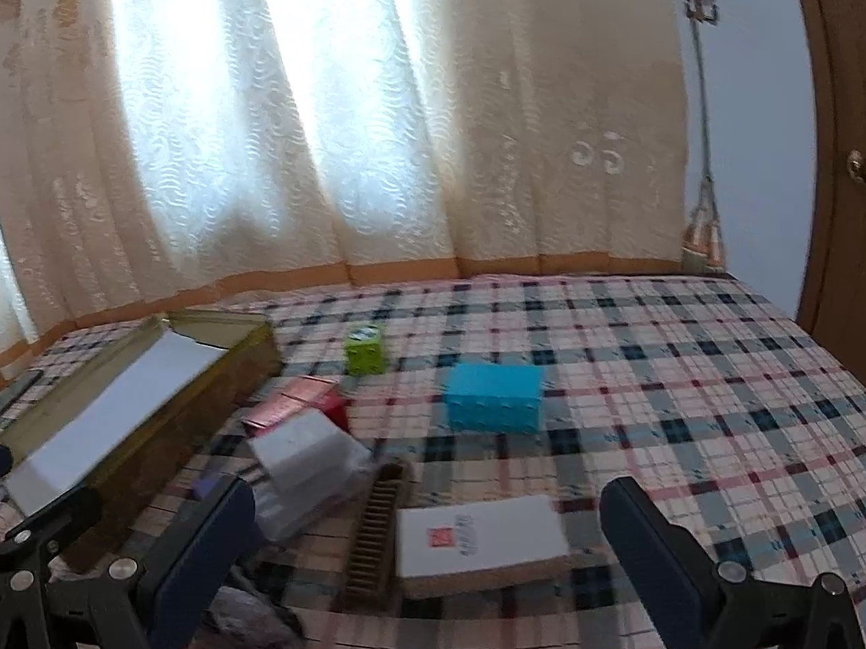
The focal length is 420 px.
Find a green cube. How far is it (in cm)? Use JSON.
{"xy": [364, 349], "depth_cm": 35.3}
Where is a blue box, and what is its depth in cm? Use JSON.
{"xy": [492, 397], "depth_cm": 26.7}
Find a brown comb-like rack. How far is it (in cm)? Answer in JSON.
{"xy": [373, 537], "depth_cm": 20.2}
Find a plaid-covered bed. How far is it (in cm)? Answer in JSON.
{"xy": [728, 407], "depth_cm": 26.0}
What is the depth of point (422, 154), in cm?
44.6
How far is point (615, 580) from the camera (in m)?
0.17
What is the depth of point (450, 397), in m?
0.28
